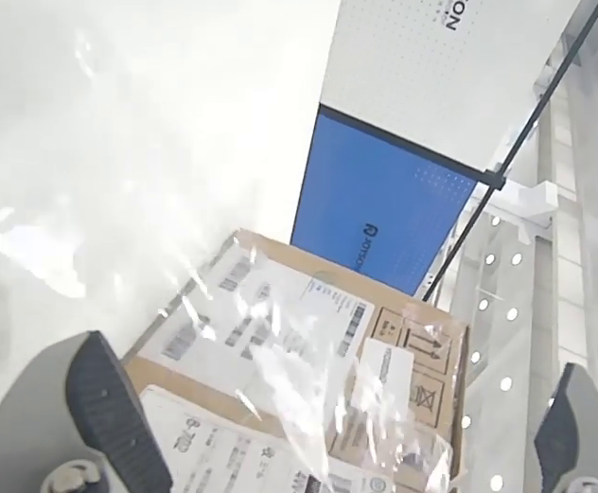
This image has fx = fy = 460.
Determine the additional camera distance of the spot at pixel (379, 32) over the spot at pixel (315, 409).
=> approximately 6.7 ft
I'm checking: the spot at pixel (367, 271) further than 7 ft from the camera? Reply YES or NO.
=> YES
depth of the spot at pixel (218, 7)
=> approximately 0.6 ft
